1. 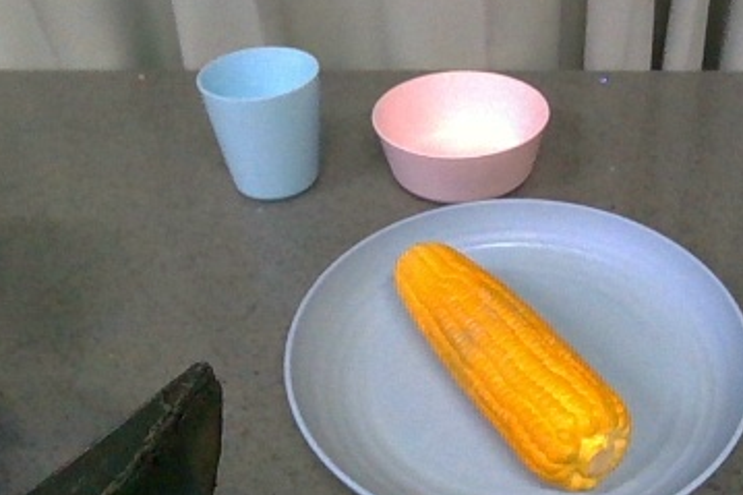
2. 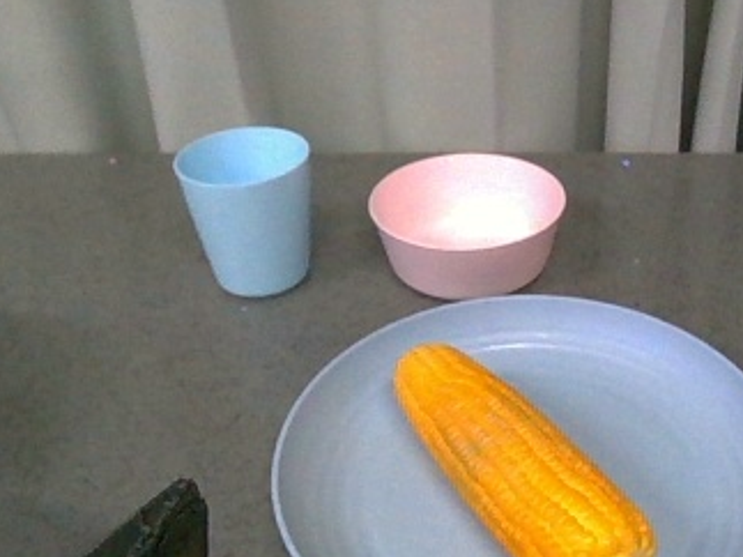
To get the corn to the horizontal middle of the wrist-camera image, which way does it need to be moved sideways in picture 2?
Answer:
left
